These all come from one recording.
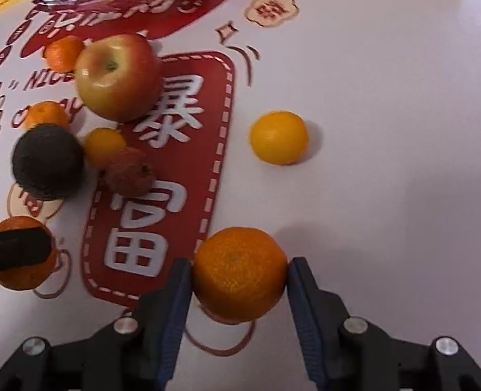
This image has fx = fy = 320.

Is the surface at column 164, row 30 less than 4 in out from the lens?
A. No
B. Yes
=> A.
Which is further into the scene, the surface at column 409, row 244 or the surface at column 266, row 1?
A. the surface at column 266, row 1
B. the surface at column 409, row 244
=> A.
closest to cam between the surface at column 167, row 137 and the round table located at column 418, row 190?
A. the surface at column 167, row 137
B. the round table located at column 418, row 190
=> B.
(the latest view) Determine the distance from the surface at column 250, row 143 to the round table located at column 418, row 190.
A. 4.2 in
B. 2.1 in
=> A.
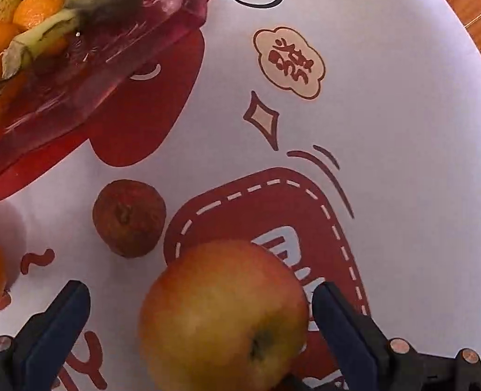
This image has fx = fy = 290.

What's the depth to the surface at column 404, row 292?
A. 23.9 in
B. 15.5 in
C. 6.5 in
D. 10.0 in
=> C.
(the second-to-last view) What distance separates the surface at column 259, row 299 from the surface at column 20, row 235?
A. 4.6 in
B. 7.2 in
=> A.
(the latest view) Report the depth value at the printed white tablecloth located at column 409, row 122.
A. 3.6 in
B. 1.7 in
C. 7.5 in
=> C.
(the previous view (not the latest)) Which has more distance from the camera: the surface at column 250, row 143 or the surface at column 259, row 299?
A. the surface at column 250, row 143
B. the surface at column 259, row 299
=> A.
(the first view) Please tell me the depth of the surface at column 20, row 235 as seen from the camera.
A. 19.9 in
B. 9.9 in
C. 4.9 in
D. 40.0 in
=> C.
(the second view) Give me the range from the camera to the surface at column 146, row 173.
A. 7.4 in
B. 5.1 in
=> B.
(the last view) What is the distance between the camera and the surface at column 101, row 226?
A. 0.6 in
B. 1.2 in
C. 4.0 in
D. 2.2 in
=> C.
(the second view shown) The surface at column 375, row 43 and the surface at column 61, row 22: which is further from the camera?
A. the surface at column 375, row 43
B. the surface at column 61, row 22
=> A.
